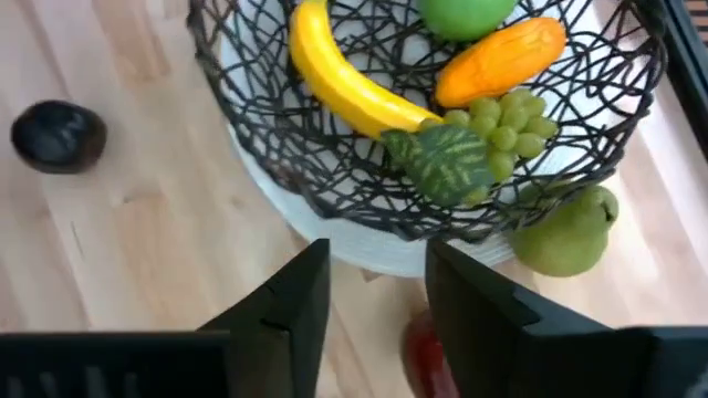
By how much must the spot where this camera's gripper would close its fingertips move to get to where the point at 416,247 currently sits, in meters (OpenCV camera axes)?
(0.047, 0.025, 0.208)

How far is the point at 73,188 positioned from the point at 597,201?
404mm

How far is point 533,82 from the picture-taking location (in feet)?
1.06

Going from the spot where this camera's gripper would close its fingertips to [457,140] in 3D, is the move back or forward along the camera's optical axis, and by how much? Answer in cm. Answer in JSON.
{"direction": "forward", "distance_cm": 12.5}

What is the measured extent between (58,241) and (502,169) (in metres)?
0.35

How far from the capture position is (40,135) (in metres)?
0.25

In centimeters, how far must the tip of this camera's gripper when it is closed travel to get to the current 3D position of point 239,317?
5.6

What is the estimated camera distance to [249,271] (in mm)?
308

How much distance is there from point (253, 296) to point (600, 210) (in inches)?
10.00

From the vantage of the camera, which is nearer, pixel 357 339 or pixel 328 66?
pixel 328 66

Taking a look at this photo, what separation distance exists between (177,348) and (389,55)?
1.066ft

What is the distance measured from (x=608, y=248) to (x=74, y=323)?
47.4 cm

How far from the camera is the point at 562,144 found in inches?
12.55

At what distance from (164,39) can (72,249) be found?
0.643 ft

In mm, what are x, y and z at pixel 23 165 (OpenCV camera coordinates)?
(-274, -27, 298)

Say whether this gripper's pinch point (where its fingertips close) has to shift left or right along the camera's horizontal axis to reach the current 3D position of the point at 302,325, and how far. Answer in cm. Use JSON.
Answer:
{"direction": "left", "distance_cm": 2.0}

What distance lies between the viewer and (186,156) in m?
0.31

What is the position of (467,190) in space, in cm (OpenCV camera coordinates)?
(7.5, -0.4, 23.3)

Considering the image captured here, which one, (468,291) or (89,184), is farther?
(89,184)

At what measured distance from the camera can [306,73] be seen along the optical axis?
284 mm

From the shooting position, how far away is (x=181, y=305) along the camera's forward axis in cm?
30.1

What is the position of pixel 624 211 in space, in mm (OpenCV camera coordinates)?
(260, 14, 339)

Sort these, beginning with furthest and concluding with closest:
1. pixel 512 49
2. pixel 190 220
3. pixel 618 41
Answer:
pixel 618 41, pixel 190 220, pixel 512 49

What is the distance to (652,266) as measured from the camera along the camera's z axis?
33.7 cm

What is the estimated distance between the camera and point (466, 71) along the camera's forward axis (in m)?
0.28

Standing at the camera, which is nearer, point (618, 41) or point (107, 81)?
point (107, 81)

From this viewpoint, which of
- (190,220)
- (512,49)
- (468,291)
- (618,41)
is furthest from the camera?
(618,41)
